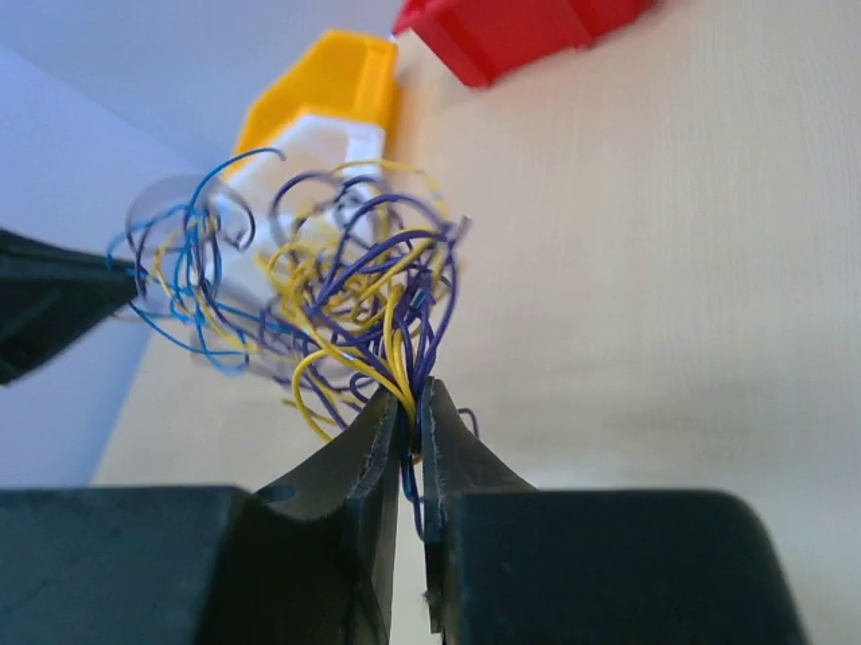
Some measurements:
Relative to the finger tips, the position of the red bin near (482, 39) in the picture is higher.
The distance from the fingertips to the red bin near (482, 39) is 316 millimetres.
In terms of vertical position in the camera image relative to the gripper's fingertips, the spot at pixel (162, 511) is further down.
